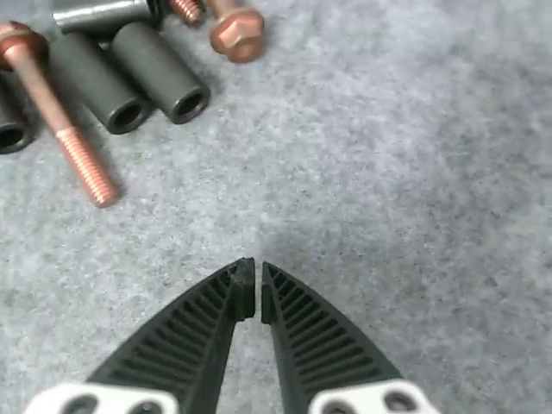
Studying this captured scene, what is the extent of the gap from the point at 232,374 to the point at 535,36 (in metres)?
0.163

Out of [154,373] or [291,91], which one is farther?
[291,91]

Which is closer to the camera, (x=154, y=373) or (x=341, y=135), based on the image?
(x=154, y=373)

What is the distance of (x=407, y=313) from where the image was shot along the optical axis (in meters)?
0.134

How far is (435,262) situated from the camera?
13.6 cm

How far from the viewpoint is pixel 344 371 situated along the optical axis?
0.282 ft

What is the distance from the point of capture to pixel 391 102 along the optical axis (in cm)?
14.3

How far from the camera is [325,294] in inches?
5.37

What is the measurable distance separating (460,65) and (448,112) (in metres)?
0.018

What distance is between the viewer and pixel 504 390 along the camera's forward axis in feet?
0.426

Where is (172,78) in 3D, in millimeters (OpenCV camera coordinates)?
(-38, -44, 132)

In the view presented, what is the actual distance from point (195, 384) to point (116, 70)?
111 millimetres

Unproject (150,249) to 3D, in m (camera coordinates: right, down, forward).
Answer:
(-0.049, 0.015, 0.142)

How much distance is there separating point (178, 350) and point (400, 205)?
8.8 centimetres

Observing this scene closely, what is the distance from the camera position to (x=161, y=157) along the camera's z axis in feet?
0.477

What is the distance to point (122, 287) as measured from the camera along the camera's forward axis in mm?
141

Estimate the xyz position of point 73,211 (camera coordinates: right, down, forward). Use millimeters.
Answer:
(-78, 2, 145)

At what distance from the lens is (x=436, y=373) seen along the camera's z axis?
13.2 centimetres

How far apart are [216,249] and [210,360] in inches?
2.13

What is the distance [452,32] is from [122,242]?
144mm
